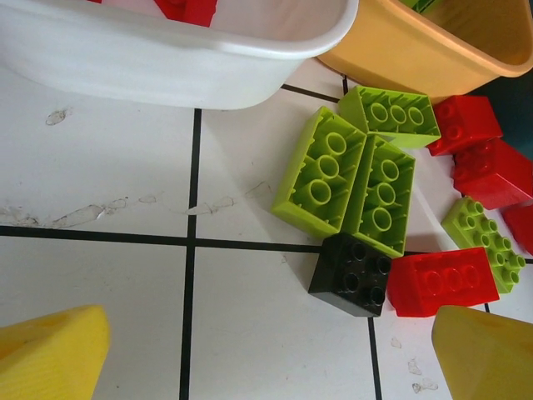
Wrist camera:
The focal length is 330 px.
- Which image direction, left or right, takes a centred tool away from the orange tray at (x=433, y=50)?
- Left
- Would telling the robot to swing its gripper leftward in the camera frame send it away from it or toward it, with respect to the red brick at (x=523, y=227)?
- Away from it
